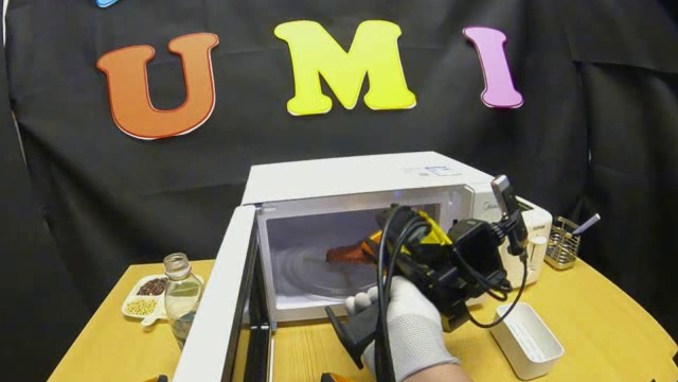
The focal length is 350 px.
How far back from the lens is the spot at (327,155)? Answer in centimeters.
85.7 centimeters.
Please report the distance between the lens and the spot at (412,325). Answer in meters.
0.257 meters.
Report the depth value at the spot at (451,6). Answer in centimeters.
84.0 centimeters.
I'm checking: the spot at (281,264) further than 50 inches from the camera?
No.
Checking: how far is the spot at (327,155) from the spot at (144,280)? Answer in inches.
21.8 inches.
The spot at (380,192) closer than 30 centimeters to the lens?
No.
